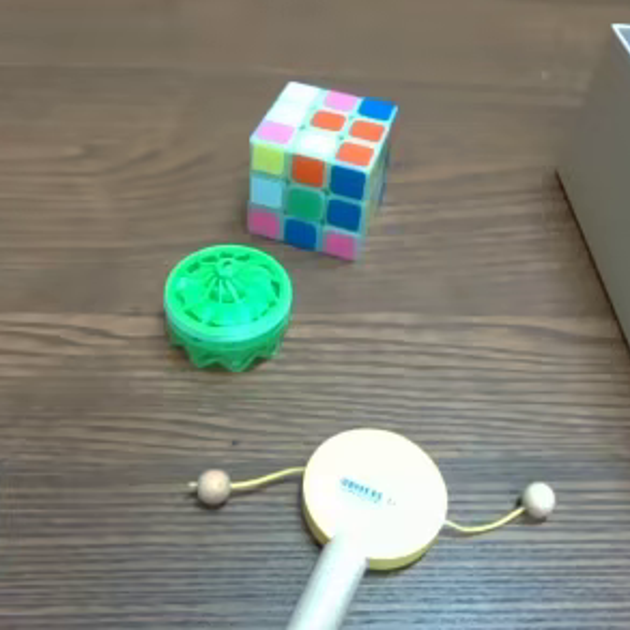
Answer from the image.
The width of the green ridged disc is 50 mm.
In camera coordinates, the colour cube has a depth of 306 mm.
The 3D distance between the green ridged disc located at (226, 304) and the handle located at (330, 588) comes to 113 mm.
